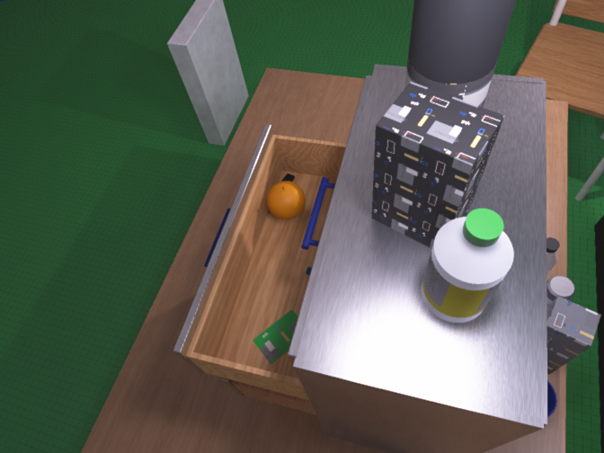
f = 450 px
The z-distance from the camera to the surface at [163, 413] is 39.6in.
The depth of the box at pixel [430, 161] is 16.0in.
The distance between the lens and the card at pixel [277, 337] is 30.2in.
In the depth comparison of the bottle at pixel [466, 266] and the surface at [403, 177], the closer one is the bottle at pixel [466, 266].
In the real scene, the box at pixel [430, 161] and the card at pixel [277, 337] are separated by 18.3in, point to point.
